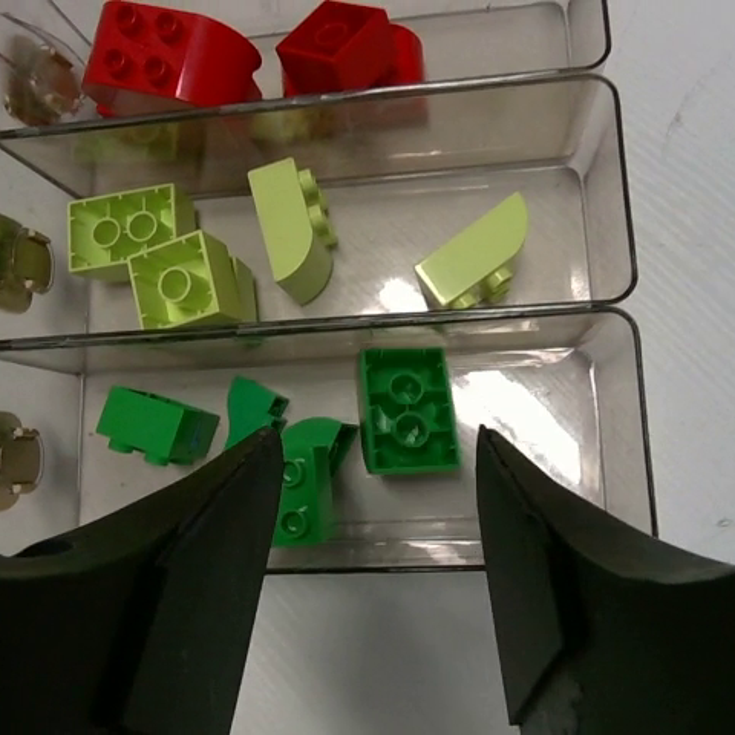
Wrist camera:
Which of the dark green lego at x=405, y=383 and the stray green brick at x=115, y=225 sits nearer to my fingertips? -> the dark green lego
